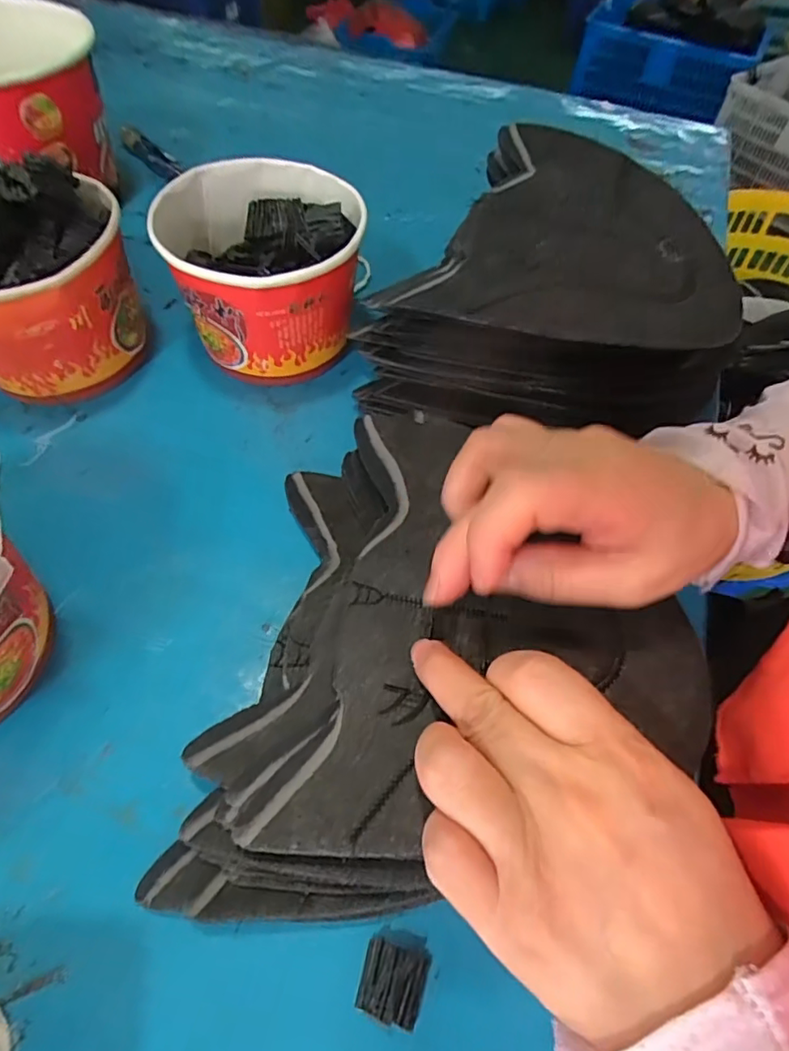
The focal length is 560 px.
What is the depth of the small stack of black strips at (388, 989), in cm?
20.0
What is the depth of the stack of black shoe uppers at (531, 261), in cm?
34.3
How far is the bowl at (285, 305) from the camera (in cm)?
35.1
